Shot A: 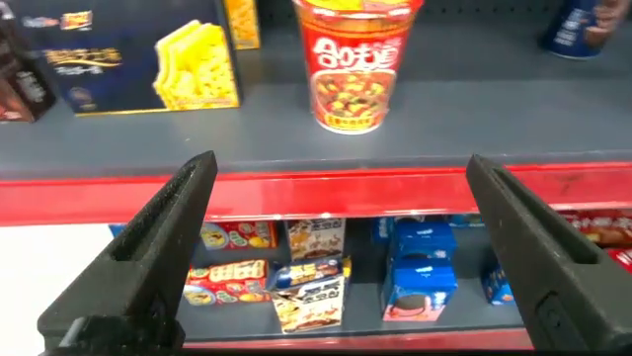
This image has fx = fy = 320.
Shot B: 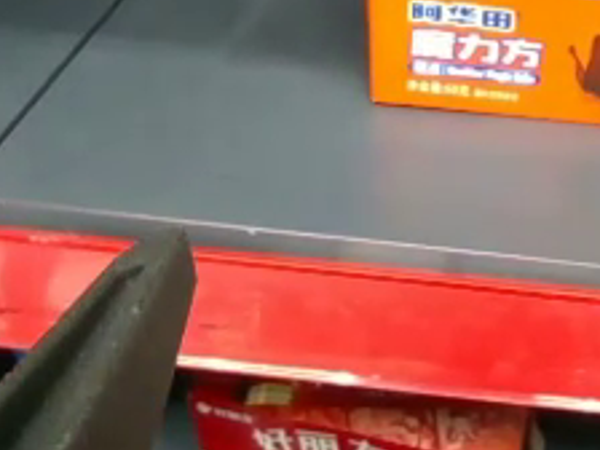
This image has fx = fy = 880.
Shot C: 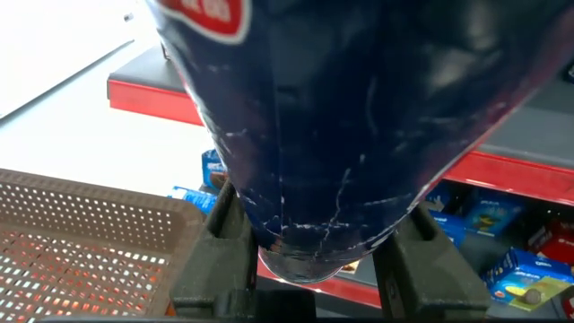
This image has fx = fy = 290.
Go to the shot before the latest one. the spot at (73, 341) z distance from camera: 4 inches.
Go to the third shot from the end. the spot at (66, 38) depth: 10 inches.
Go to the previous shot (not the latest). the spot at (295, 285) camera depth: 11 inches.
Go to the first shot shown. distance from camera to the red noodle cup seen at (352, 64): 9 inches.
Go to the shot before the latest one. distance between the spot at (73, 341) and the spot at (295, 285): 7 inches.
